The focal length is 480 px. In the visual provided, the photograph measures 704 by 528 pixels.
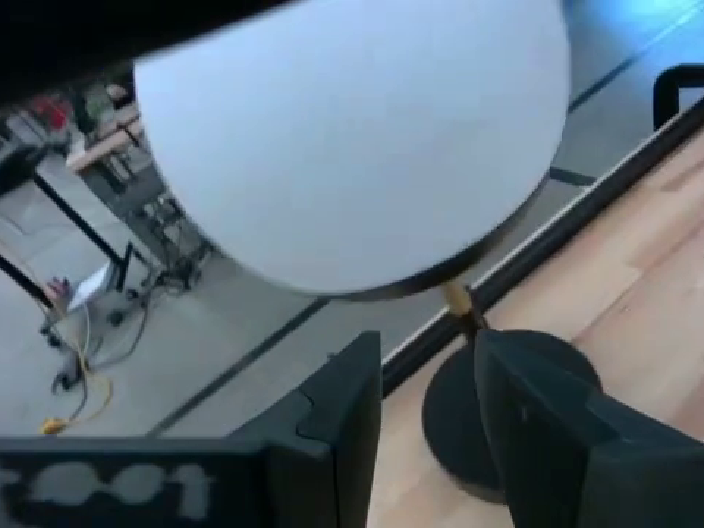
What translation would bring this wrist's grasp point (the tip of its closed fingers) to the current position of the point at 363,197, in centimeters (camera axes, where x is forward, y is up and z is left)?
(10.8, 5.0, 1.3)

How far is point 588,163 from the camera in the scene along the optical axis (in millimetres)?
2147

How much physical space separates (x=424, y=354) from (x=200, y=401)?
1.86 meters

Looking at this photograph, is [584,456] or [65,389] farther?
[65,389]

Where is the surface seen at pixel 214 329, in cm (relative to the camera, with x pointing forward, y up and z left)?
(249.5, -33.6, 69.7)

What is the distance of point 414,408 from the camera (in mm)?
461

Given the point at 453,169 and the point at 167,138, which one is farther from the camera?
the point at 167,138

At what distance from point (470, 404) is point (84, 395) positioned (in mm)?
2681

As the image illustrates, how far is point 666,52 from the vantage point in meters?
2.54

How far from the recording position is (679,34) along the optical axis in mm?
2620

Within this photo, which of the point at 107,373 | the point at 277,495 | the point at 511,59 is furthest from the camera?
the point at 107,373

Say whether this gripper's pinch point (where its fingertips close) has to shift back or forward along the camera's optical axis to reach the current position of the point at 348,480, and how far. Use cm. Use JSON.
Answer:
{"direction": "back", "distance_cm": 4.6}

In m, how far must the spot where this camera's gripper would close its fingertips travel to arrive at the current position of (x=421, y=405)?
0.37

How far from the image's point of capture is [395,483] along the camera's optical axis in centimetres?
41.2

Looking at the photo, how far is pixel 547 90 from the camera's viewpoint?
19.8 centimetres

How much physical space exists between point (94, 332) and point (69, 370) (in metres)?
0.32

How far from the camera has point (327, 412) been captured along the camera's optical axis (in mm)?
68

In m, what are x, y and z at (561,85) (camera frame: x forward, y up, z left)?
(0.198, 0.077, -0.090)

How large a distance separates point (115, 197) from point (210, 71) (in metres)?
2.88

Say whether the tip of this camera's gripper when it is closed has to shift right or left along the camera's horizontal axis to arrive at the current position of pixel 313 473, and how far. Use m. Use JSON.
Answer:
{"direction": "left", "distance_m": 0.022}

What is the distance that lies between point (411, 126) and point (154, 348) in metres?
2.69

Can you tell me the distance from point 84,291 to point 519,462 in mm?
3598

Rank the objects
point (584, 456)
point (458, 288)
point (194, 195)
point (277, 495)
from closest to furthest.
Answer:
point (277, 495), point (584, 456), point (194, 195), point (458, 288)

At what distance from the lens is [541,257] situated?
521mm

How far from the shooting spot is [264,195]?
22.8cm

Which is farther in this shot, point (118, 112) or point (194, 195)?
point (118, 112)

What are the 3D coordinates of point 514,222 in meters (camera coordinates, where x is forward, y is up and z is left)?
(0.213, 0.019, -0.075)
